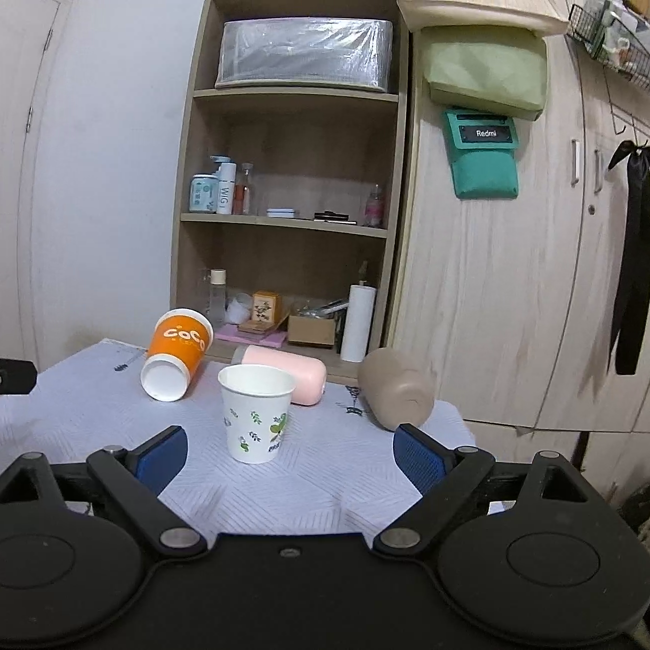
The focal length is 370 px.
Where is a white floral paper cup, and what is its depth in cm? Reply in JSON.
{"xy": [257, 412], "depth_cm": 32.0}
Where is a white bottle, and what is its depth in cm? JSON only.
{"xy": [225, 188], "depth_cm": 79.7}
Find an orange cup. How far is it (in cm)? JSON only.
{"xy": [177, 353], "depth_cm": 44.0}
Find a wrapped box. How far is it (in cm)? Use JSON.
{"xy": [305, 52], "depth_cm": 61.0}
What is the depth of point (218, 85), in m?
0.670
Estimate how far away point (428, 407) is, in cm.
40.9
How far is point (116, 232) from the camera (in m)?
1.192
